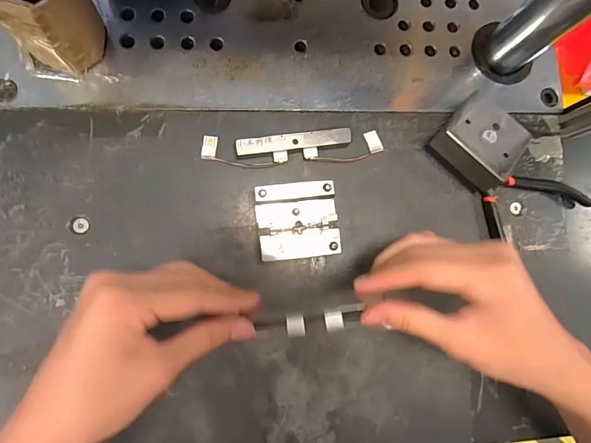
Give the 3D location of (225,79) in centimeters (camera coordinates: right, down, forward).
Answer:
(-6.1, -12.2, 32.9)

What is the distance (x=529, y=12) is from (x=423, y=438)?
0.367 metres

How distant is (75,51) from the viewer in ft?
0.944

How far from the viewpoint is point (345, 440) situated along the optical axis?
0.316 meters

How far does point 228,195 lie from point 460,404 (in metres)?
0.272

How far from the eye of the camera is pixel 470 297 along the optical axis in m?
0.223

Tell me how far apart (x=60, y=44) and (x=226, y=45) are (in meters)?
0.127

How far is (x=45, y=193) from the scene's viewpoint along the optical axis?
305mm

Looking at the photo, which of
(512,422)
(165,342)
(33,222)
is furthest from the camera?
(512,422)

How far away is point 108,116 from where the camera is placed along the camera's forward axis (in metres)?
0.313

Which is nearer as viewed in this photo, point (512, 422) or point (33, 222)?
point (33, 222)

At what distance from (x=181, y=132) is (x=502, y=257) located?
0.257m

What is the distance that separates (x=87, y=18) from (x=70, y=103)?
68 mm

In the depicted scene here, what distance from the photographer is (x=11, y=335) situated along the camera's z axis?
293 mm

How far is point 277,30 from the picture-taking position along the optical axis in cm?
34.1

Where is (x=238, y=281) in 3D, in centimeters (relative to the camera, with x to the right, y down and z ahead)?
(-4.7, 5.0, 31.4)

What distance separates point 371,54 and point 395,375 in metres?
0.287

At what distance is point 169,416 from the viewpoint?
30.2cm

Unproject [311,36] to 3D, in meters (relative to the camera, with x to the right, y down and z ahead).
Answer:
(0.014, -0.167, 0.344)

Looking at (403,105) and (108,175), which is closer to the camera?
(108,175)

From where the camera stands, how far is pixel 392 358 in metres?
0.324

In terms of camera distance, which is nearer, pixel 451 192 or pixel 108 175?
pixel 108 175

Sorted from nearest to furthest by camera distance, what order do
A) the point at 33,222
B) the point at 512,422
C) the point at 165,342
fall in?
the point at 165,342
the point at 33,222
the point at 512,422
